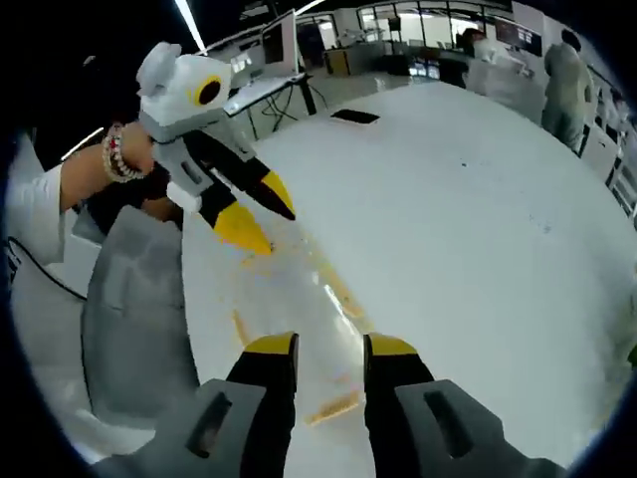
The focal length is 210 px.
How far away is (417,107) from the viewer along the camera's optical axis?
20.73 inches

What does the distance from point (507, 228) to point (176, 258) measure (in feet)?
2.130

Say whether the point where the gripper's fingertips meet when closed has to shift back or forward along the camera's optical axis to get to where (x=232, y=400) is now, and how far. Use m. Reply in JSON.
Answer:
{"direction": "back", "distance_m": 0.081}

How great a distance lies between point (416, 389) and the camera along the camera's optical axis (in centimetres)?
5.4

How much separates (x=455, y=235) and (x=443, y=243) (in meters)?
0.025

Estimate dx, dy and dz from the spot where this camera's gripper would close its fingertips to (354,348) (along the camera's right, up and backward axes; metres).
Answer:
(0.021, -0.063, -0.087)

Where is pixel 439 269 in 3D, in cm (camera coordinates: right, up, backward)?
(14.5, -3.4, -24.0)

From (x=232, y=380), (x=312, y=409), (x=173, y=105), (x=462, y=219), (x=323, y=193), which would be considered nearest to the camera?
(x=232, y=380)

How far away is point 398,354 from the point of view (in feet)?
0.265

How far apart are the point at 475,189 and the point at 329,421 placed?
1.338 feet

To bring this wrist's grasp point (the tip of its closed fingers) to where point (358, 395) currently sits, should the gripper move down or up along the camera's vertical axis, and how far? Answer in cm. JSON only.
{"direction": "down", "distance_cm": 11.0}

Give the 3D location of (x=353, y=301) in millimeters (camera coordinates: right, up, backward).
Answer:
(34, -71, -247)

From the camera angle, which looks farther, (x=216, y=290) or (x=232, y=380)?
(x=216, y=290)

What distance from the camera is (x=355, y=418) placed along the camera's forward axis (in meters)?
0.165

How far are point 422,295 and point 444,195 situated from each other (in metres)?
0.179

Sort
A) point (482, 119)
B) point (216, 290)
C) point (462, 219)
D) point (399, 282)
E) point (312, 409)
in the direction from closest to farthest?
point (312, 409), point (399, 282), point (462, 219), point (216, 290), point (482, 119)

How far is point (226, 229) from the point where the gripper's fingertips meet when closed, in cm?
10.7

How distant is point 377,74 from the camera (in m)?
3.480

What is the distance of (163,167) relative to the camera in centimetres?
11.4

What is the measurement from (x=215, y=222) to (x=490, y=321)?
302mm

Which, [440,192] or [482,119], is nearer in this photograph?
[440,192]

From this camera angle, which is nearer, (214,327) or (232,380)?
(232,380)

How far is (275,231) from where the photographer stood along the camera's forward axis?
1.125 ft

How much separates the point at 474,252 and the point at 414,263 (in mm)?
92

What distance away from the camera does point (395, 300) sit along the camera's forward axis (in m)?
0.235

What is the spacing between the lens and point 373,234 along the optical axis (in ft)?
0.966

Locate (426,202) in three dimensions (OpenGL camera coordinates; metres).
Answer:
(0.160, 0.064, -0.304)
